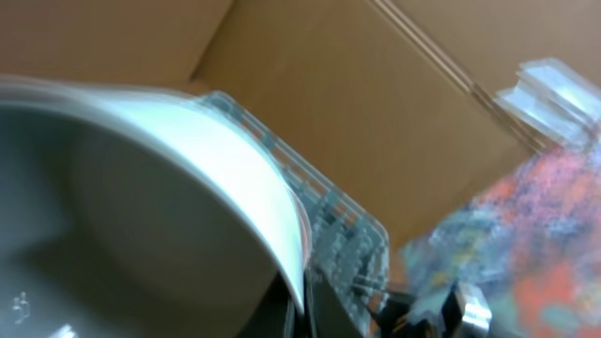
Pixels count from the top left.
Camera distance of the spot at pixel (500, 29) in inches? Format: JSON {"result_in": 25.1}
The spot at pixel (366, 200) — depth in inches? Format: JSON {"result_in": 34.1}
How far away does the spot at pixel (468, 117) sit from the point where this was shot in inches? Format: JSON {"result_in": 28.1}
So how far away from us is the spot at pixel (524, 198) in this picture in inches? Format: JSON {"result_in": 29.3}
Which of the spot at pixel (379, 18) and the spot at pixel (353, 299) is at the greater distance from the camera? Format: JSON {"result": "spot at pixel (379, 18)"}
